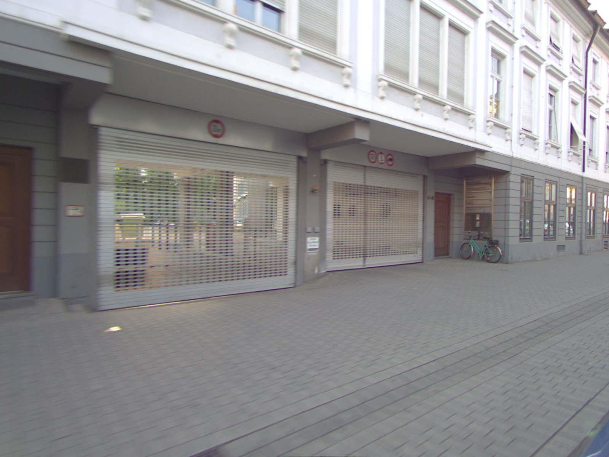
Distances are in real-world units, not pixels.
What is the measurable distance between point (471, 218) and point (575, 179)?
7012mm

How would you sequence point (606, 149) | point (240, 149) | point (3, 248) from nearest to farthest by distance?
point (3, 248), point (240, 149), point (606, 149)

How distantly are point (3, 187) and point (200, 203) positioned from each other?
10.9 feet

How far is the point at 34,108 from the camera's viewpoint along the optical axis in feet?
22.2

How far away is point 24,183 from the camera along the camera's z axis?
684cm

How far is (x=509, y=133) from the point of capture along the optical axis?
13048 millimetres

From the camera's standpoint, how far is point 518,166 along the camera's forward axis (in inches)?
533

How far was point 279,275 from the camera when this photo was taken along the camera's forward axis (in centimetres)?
974

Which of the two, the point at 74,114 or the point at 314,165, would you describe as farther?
the point at 314,165

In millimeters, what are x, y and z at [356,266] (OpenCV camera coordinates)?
(1595, 1108, 11319)

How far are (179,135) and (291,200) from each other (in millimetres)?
3143

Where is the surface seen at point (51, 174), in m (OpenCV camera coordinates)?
(-4.46, -0.92, 6.93)

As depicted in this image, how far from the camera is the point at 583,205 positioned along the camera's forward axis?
17961mm

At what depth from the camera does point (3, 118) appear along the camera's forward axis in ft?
21.4

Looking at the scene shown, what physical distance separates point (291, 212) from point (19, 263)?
561 cm

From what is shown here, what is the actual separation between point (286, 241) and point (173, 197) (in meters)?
3.03

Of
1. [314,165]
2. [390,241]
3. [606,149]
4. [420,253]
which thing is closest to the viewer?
[314,165]

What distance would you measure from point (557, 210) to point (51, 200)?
1818 cm

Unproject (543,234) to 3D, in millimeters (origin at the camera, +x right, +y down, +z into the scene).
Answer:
(9861, 248, 15088)

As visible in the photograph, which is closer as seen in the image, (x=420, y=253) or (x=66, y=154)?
(x=66, y=154)

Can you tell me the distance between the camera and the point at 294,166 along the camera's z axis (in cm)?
989

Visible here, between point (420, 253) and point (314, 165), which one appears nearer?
point (314, 165)

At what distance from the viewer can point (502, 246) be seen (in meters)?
13.6
